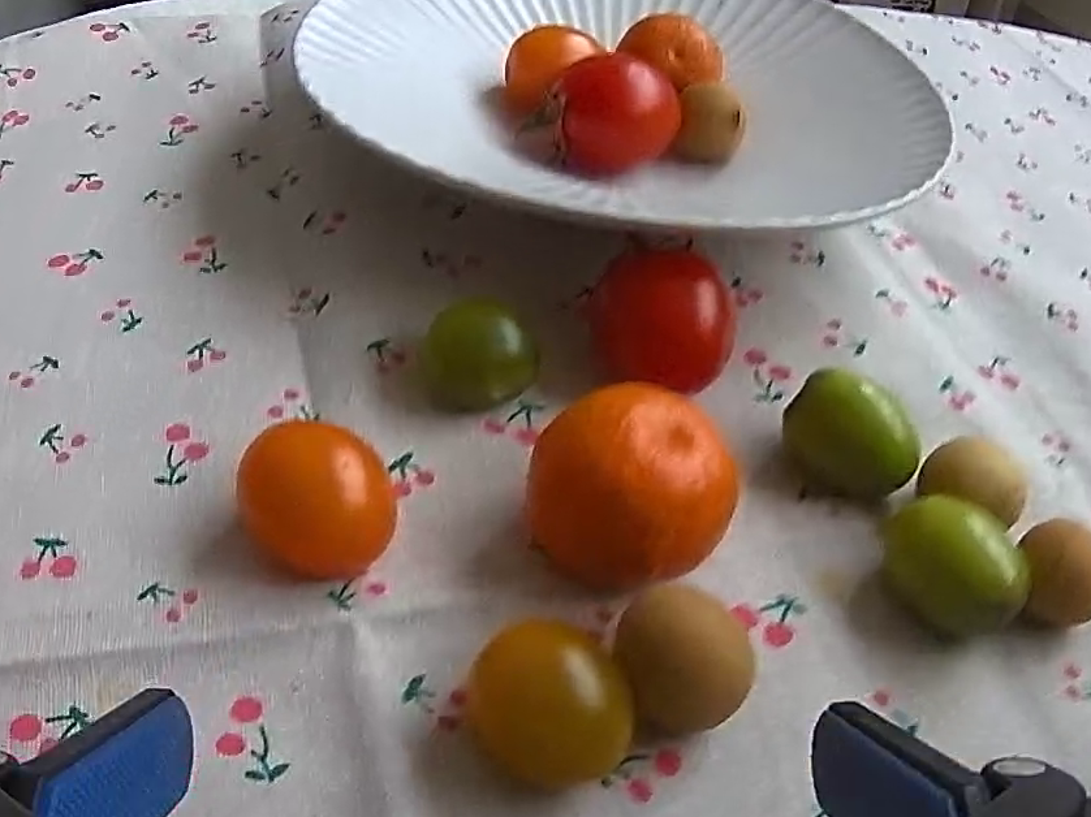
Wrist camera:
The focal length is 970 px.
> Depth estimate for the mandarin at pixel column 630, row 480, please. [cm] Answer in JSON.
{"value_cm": 18.2}
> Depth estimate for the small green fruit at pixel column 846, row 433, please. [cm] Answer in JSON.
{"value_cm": 21.1}
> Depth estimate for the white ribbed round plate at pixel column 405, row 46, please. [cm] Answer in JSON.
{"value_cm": 30.1}
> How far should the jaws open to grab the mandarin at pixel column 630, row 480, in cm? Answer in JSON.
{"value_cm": 4.3}
